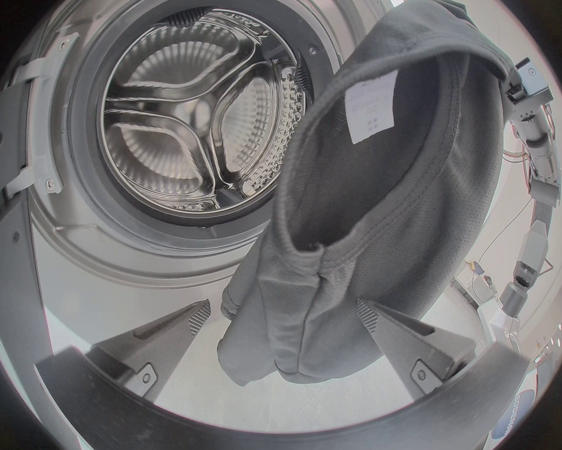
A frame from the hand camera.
pixel column 158, row 159 range from camera = 0.31 metres.
pixel column 225, row 149 vs pixel column 166, row 298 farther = Pixel column 225, row 149.
nearer the camera, pixel column 222, row 173 or pixel column 222, row 147 = Pixel column 222, row 147.
camera range to pixel column 181, row 224 = 0.21 metres.
measured depth of pixel column 260, row 216 = 0.27 metres.
d(pixel column 222, row 173, pixel column 181, row 224) = 0.29 metres.
